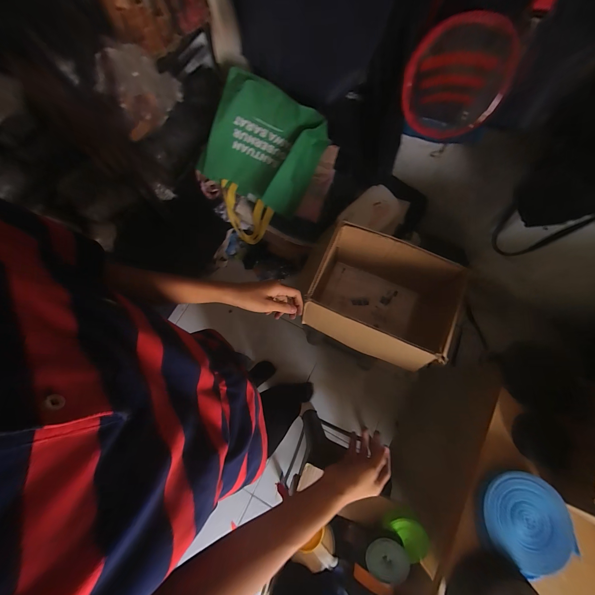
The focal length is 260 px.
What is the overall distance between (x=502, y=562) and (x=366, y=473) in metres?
0.364

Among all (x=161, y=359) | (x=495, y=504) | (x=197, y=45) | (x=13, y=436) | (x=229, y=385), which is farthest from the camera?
(x=197, y=45)

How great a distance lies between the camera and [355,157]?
0.981 m

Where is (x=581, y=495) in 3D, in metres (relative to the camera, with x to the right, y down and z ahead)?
(0.536, 0.372, 0.484)

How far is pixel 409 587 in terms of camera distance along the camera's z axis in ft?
1.809

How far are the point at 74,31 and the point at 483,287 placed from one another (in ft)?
5.792

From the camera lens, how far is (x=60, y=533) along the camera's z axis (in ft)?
0.455

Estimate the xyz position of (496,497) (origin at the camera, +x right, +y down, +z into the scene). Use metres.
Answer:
(0.398, 0.400, 0.513)

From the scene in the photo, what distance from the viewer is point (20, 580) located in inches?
4.73

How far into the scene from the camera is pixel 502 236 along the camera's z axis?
1.026 metres

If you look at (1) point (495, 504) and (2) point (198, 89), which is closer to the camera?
(1) point (495, 504)

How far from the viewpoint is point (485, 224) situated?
1.033 m

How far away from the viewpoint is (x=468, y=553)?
1.701 ft

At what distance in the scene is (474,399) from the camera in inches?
44.58

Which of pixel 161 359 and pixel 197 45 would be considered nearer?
pixel 161 359

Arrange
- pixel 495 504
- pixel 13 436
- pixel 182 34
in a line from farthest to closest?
pixel 182 34 > pixel 495 504 > pixel 13 436

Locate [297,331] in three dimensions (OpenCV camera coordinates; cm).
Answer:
(-0.1, 24.5, 187.9)

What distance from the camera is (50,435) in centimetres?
15.2

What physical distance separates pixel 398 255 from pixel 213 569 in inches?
29.99

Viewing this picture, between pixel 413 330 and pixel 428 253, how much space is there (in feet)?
0.935

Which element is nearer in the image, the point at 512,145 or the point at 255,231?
the point at 512,145

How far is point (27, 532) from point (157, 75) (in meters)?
0.864

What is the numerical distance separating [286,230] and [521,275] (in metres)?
1.130
